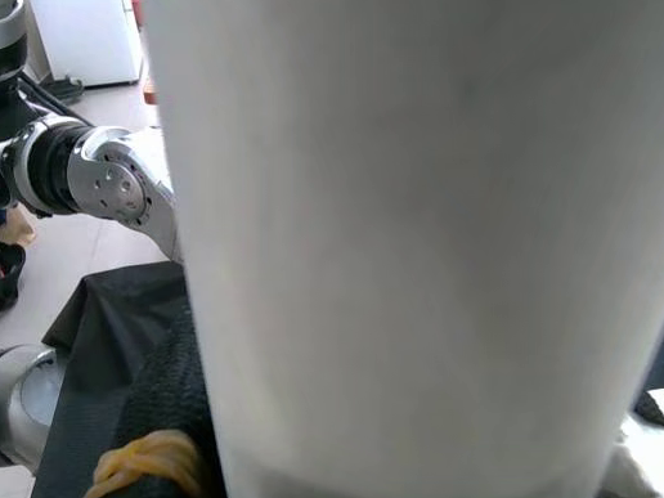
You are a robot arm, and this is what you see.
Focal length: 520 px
> Quick one: depth of the spot at (300, 481)? Roughly is fine. Say it as you would aloud.
sixty-one millimetres
> What's the depth of the spot at (608, 148) in this frame? Roughly is fine. Say it as you would aloud.
forty-one millimetres
> How far off is the spot at (444, 304) from whoever took this picture? Roughly is fine. Say it as you would aloud.
forty-seven millimetres
> Depth of the spot at (635, 469) from the viewer? Roughly is fine. Say it as you would aloud.
sixty-four millimetres
> What's the camera depth reading for the spot at (12, 380)? Roughly is fine. Say it as you would aloud.
three hundred thirty-six millimetres
> camera to the spot at (295, 350) distance pls
Roughly is fine. Say it as you would aloud.
fifty-three millimetres
